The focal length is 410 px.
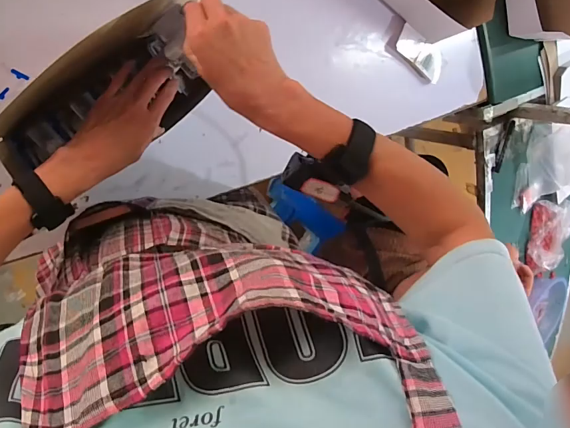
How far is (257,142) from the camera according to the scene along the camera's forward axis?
2.033ft

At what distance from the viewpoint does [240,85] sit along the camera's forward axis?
334 millimetres

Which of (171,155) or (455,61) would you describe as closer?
(171,155)

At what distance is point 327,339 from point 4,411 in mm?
175

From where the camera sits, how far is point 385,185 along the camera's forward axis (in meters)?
0.353

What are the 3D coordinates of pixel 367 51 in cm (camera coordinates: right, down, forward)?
(15.3, -27.8, 67.1)

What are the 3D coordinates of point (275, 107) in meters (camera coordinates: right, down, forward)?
(-0.007, -0.091, 0.344)

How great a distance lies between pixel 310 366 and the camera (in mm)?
205

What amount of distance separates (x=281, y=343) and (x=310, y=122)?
0.201 meters

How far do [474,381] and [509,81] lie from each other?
2.922 ft

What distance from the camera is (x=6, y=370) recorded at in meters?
0.182

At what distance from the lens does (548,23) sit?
735 millimetres

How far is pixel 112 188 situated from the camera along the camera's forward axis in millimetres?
550

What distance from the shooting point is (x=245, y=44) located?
1.082ft

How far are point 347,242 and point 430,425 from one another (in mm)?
667

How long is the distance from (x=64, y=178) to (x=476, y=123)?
86.0 centimetres

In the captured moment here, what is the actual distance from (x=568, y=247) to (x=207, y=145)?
134.6 cm

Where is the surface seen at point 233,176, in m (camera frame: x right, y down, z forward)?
(-0.079, -0.057, 0.624)

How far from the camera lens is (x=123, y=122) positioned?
381 millimetres
